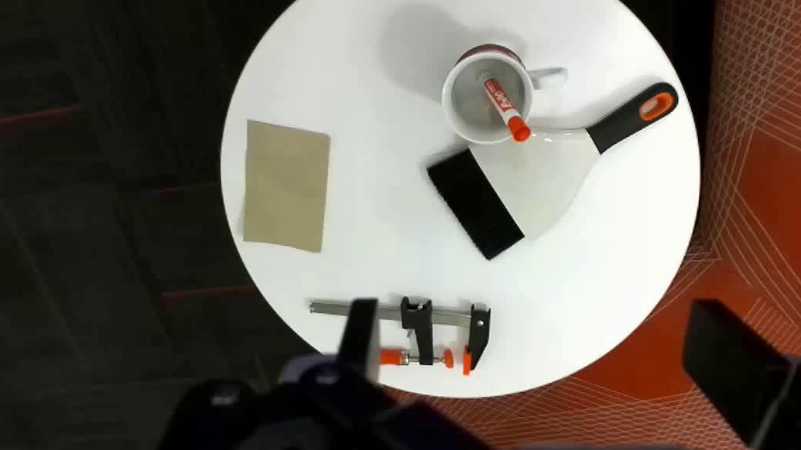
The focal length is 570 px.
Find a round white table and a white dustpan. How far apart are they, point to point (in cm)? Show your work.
Round white table: at (388, 184), depth ≈ 71.8 cm
White dustpan: at (543, 184), depth ≈ 69.0 cm
Difference across the image ≈ 19.0 cm
Depth difference = 71.8 - 69.0 = 2.8 cm
Distance = √(difference across the image² + depth difference²) = √(19.0² + 2.8²) = 19.2 cm
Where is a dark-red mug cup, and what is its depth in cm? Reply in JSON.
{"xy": [470, 114], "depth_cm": 65.9}
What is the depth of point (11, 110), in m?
1.427
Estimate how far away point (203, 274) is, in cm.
157.4
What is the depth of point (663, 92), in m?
0.634
